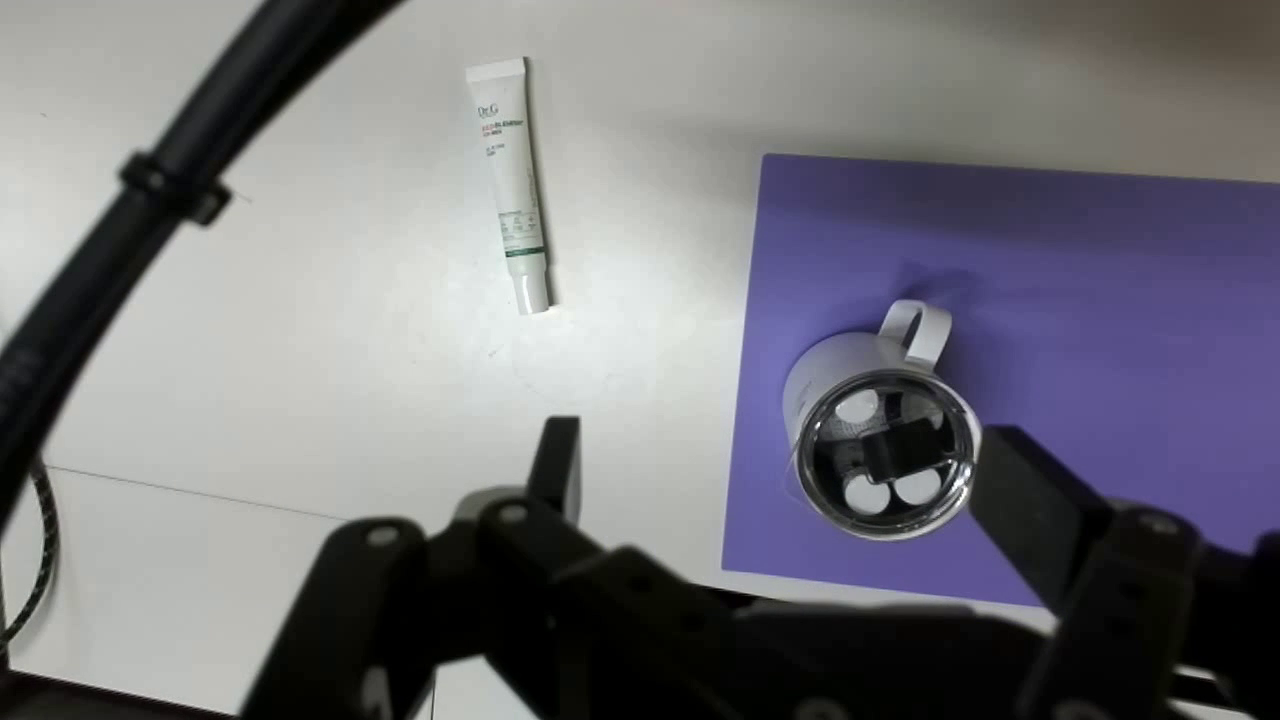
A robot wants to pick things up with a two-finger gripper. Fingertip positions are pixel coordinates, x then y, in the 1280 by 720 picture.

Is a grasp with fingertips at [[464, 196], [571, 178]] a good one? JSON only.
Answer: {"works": true}

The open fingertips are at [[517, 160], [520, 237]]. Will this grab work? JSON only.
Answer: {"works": false, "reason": "too_narrow"}

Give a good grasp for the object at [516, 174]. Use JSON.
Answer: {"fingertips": [[483, 207], [555, 191]]}

